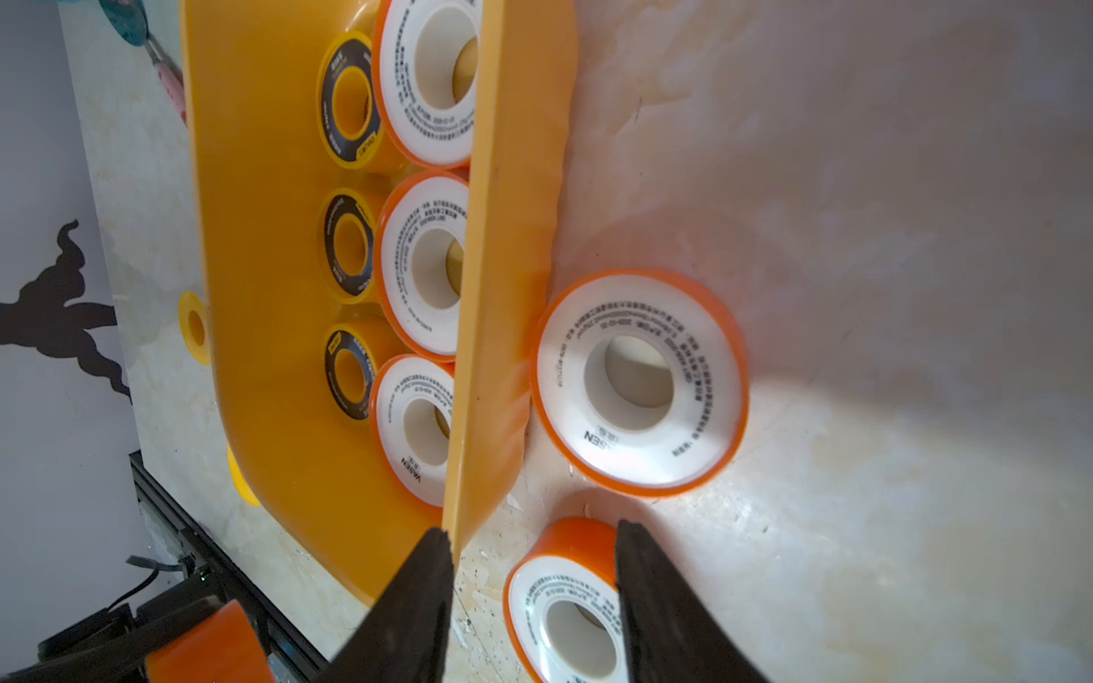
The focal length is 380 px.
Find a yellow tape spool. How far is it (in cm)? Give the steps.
Pixel: (191, 307)
Endpoints: (190, 291), (196, 360)
Apparent size = √((196 − 190)² + (360 − 291)²) = 69 px
Real size ≈ 5.4 cm
Depth = focal length × real size ÷ apparent size = 380 × 5.4 ÷ 69 = 29.7 cm
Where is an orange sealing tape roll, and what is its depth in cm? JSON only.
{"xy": [423, 219], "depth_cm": 16.3}
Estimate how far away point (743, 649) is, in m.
0.146
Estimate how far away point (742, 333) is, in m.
0.128
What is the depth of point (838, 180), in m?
0.109
